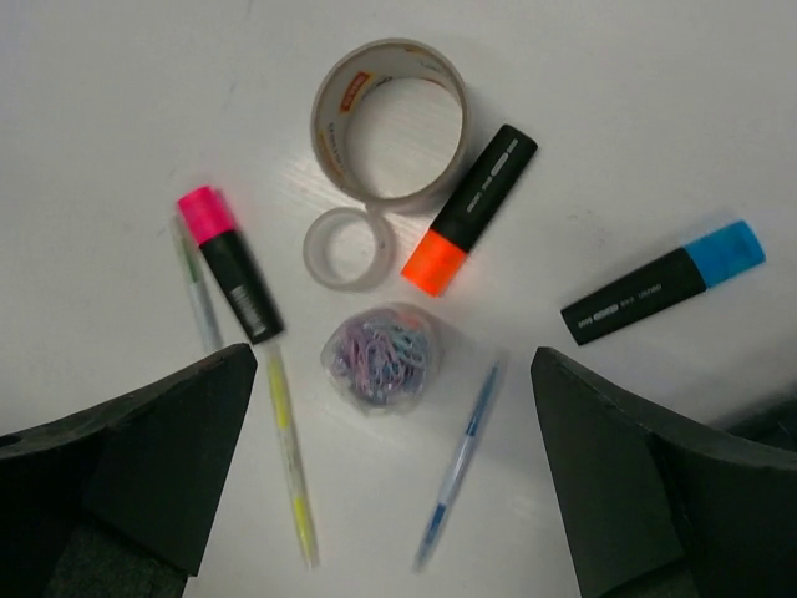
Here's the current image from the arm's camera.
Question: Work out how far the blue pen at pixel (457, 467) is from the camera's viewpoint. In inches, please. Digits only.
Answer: 12.0

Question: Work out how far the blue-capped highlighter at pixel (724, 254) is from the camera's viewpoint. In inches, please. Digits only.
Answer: 10.0

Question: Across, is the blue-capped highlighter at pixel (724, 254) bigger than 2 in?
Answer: no

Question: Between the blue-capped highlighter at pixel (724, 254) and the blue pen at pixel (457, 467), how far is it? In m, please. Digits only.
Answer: 0.194

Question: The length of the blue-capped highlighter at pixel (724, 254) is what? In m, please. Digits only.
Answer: 0.106

